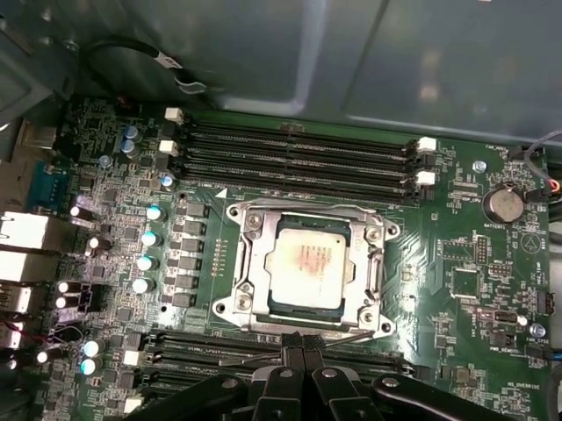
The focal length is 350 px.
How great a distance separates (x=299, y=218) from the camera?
0.669 feet

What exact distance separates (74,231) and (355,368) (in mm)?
177

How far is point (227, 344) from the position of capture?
0.191 metres

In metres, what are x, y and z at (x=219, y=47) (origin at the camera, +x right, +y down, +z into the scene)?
(-0.029, -0.080, 0.165)

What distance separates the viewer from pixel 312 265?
0.636ft

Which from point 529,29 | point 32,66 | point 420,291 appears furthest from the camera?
point 420,291

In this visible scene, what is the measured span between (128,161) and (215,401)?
0.530 ft

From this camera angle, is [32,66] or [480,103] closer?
[32,66]

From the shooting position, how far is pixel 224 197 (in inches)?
8.18

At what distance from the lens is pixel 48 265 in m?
0.189

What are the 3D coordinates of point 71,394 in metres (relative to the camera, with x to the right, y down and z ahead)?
(-0.114, 0.098, 0.187)

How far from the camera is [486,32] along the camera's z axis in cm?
13.2

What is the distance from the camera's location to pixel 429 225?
207mm

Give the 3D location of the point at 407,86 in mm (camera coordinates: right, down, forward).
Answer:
(63, -65, 173)

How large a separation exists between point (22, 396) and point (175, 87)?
0.189 m

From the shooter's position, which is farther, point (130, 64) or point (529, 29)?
point (130, 64)

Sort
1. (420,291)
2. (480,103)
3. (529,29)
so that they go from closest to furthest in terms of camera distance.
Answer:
(529,29), (480,103), (420,291)

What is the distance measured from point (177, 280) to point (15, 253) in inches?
3.16

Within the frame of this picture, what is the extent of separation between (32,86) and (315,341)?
0.172 metres

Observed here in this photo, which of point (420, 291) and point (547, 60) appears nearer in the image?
point (547, 60)

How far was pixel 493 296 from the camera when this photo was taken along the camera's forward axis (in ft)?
0.660

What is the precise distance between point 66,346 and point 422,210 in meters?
0.220

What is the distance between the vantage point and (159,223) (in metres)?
0.204
